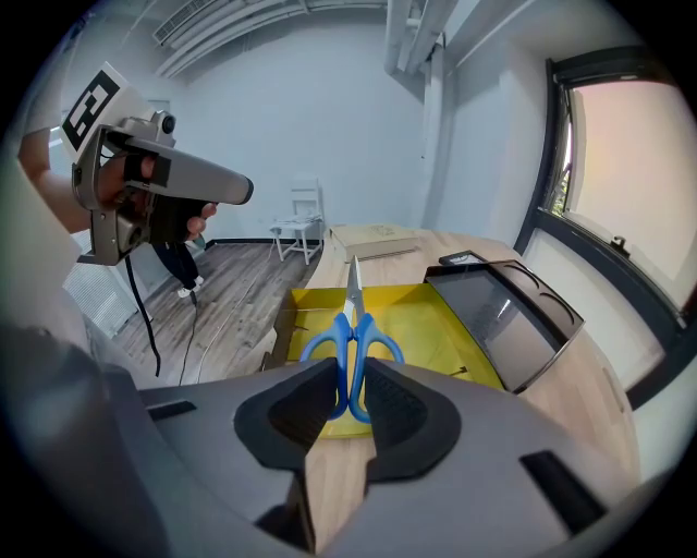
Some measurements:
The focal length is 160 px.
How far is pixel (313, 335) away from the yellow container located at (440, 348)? ~18.8 cm
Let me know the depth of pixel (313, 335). ~23.7 cm
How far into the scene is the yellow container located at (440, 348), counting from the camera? ~21.0 cm
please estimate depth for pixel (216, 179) ~8.8 cm
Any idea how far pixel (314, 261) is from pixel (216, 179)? ~180.1 cm
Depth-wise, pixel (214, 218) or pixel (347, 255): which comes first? pixel (347, 255)
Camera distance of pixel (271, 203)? ~185.8 cm
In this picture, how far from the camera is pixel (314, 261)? ~185.6 cm
